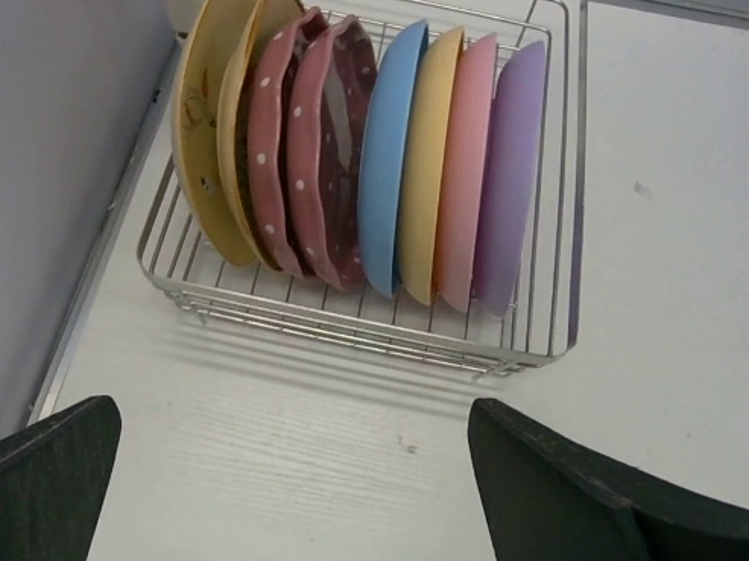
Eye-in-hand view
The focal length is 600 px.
Between the yellow-tan plate at (429,161) and the lilac plate at (515,146), the distance is 50mm.
Between the dish rack and the blue plate at (386,146), the more distant from the lens is the dish rack.
The longest measurement of the lilac plate at (515,146) is around 171mm.
The real-world length of the light pink plate at (462,171) comes to approximately 168mm.
The light pink plate at (462,171) measures 22mm across.
From the viewpoint of this photo, the yellow-tan plate at (429,161) is 348mm away.
The width of the lilac plate at (515,146) is 29mm.
